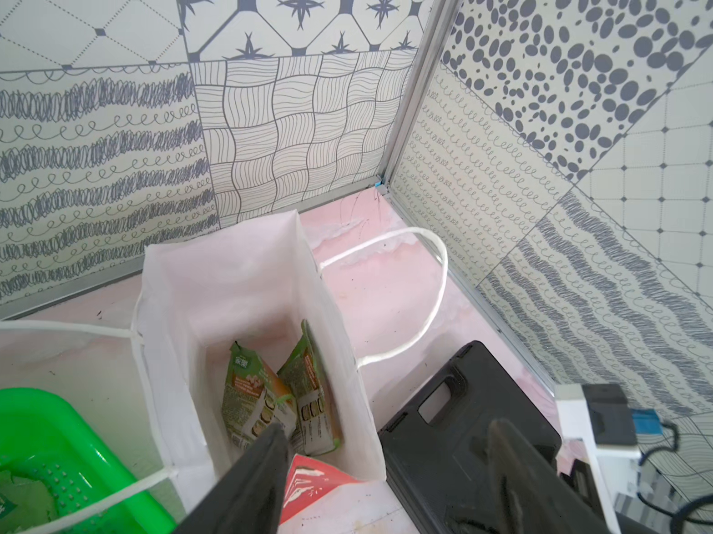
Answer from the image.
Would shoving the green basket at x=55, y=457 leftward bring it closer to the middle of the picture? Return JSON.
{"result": "no"}
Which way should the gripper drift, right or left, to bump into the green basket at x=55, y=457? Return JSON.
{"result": "left"}
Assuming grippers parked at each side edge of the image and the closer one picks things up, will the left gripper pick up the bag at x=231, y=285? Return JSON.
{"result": "yes"}
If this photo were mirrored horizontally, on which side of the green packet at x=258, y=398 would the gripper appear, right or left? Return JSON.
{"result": "left"}
